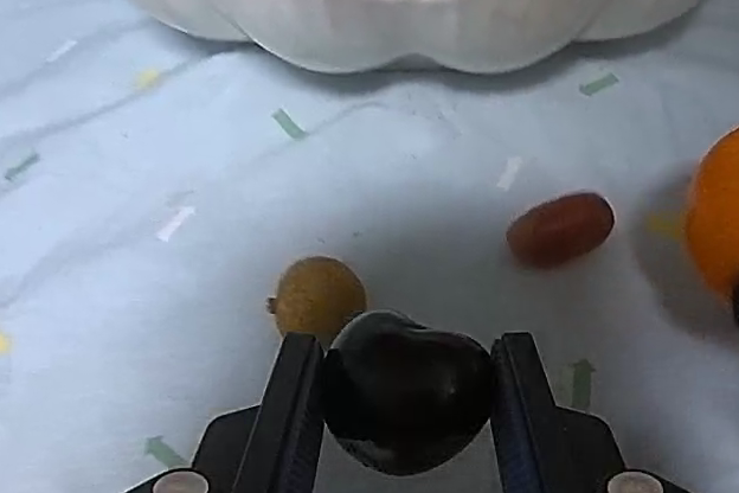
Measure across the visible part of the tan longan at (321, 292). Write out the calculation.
Actual size ≈ 2.3 cm
Endpoints: (279, 332), (349, 267)
Apparent size = √((349 − 279)² + (332 − 267)²) = 96 px
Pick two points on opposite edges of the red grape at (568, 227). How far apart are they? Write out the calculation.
Actual size ≈ 3.0 cm
Endpoints: (509, 251), (613, 210)
Apparent size = √((613 − 509)² + (251 − 210)²) = 112 px
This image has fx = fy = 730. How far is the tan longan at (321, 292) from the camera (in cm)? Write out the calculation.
Depth = focal length × actual size ÷ apparent size = 730 × 2.3 ÷ 96 = 17.5 cm
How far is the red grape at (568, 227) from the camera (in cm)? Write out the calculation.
Depth = focal length × actual size ÷ apparent size = 730 × 3.0 ÷ 112 = 19.6 cm
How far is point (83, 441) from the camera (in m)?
0.155
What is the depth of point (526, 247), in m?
0.186
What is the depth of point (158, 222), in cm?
20.0
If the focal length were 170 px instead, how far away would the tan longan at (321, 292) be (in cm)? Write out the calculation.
Depth = focal length × actual size ÷ apparent size = 170 × 2.3 ÷ 96 = 4.1 cm
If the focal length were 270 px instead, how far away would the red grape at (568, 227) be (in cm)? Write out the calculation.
Depth = focal length × actual size ÷ apparent size = 270 × 3.0 ÷ 112 = 7.2 cm
